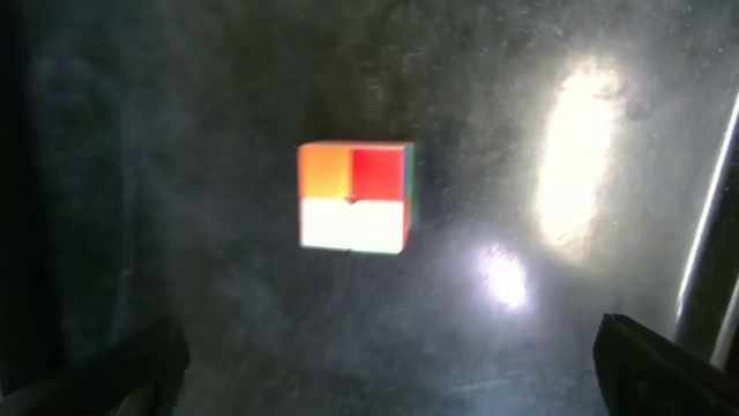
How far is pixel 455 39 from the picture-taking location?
0.205 m

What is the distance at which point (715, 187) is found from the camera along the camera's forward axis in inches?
7.69

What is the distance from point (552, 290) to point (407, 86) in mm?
147

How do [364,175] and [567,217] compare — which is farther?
[567,217]

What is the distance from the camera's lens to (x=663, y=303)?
0.698 ft

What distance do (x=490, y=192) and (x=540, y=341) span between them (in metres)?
0.099

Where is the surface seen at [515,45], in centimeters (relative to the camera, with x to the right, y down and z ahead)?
(7.9, -8.8, 20.0)

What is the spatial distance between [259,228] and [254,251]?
0.056ft

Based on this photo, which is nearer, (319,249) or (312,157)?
(312,157)

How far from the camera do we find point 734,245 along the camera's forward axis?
19.7 cm

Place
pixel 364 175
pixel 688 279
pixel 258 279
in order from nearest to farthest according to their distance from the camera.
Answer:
1. pixel 364 175
2. pixel 688 279
3. pixel 258 279

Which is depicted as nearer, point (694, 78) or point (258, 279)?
point (694, 78)

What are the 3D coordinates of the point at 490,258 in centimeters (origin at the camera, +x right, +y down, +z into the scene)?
(7.3, 2.8, 22.7)

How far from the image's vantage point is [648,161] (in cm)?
19.9

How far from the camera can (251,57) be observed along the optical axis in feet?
0.754

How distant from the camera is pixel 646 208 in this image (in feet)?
0.669

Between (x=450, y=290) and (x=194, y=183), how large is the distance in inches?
7.24

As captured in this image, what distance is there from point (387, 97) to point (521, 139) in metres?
0.079

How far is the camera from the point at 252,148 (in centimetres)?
24.2

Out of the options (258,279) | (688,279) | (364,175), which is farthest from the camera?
(258,279)

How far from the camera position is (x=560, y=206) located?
0.212m

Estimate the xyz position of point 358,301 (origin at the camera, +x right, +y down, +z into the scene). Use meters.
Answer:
(-0.006, 0.059, 0.250)

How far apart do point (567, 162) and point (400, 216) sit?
0.103m
